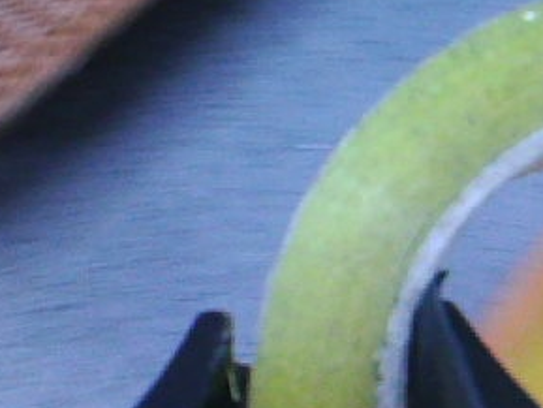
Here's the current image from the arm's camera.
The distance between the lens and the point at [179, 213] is 36.4 cm.
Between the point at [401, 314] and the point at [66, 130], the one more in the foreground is the point at [401, 314].
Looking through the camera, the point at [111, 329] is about 34.3 cm away.
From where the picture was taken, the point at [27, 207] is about 36.3 cm away.
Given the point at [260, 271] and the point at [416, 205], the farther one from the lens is the point at [260, 271].
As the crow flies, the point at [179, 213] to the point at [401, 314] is 26.4 cm.
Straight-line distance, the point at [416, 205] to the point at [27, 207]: 28.3 cm.
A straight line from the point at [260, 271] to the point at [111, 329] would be 5.8 cm long.
